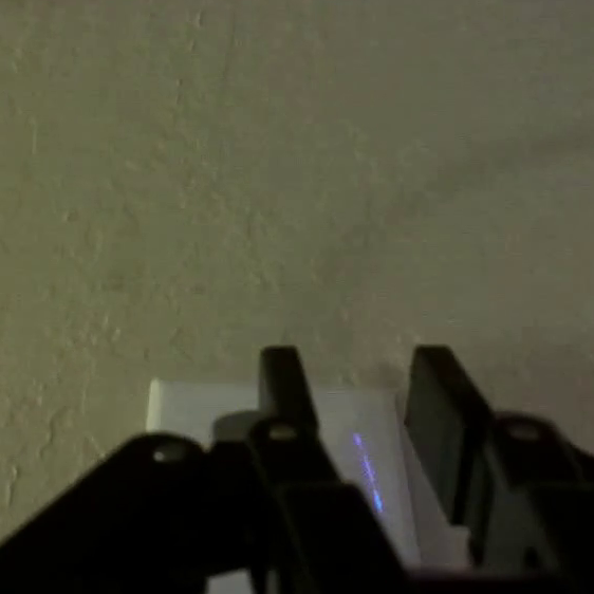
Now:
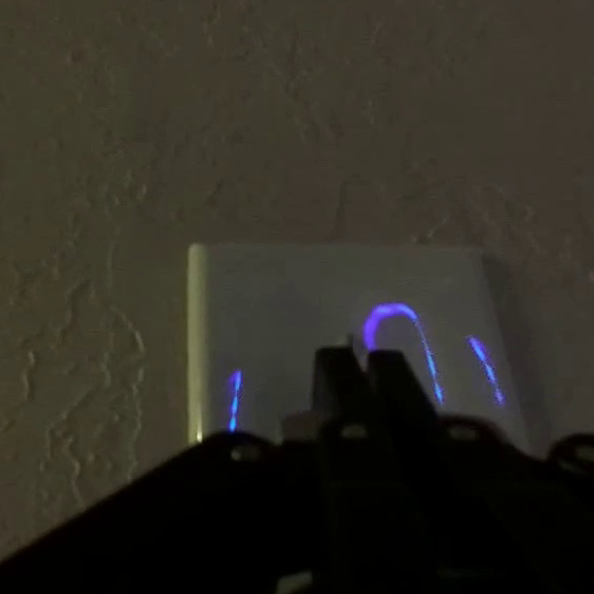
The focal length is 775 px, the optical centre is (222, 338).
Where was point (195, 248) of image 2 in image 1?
[155, 383]
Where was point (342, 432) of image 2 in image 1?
on the gripper
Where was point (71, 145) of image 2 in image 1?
[61, 292]
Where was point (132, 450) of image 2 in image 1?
hidden
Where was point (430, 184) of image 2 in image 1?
[356, 332]
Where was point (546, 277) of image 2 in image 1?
hidden
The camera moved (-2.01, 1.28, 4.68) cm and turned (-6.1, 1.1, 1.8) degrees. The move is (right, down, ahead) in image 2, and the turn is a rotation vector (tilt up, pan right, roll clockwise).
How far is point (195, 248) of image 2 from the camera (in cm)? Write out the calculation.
Same point in image 1: (155, 383)
Lens distortion: small
Without the rotation = (155, 383) rotated by (6.1, -1.1, -1.8) degrees = (140, 303)
Parallax in x = 140 - 195 = -55 px
Pixels from centre = 140 - 222 = -82 px
Depth = (focal length · move right - pixels from centre · move ahead) / parallax = (775 · (-2.01) - (-82) · 4.68) / (-55) = (-1557.75 - (-383.76)) / (-55) = -1173.99 / (-55) = 21.3 cm
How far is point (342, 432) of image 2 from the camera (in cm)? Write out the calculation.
Same point in image 1: it moves with the camera, so can't triangulate
Depth ≈ 12.7 cm
